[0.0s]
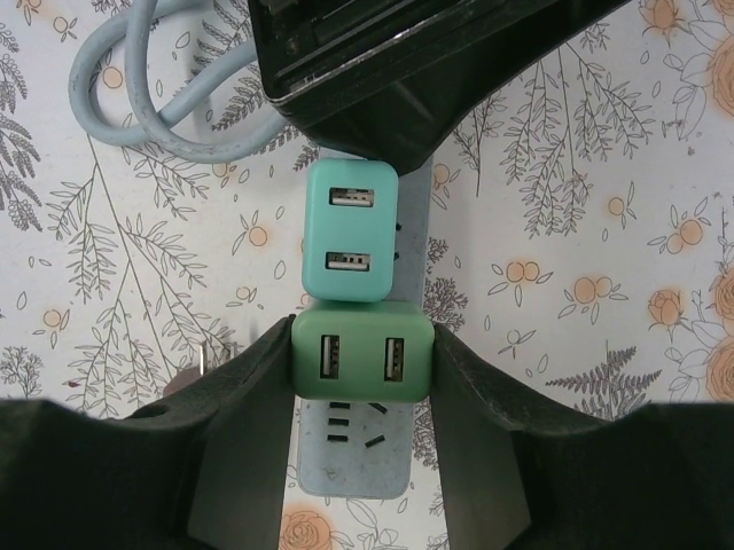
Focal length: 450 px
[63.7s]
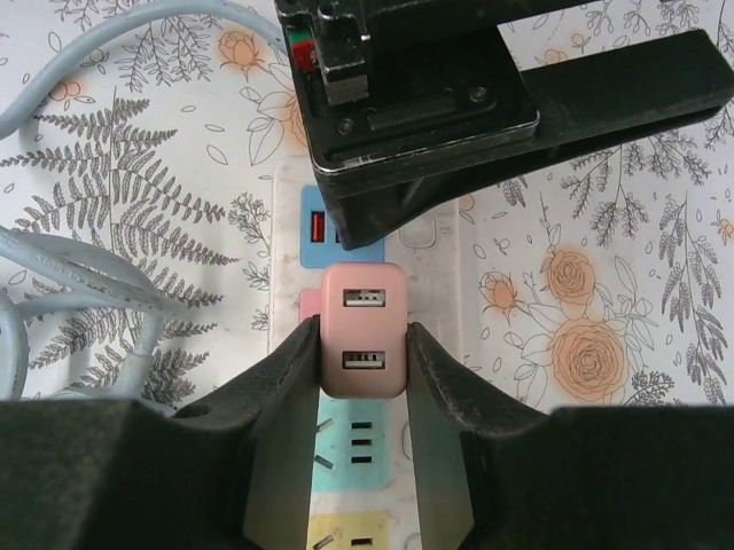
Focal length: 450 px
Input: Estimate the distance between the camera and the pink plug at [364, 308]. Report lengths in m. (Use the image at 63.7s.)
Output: 0.131
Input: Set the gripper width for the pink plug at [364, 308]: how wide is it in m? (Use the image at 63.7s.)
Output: 0.024
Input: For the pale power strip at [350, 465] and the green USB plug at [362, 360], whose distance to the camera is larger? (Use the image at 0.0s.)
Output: pale power strip
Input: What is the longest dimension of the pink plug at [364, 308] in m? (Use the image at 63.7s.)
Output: 0.038
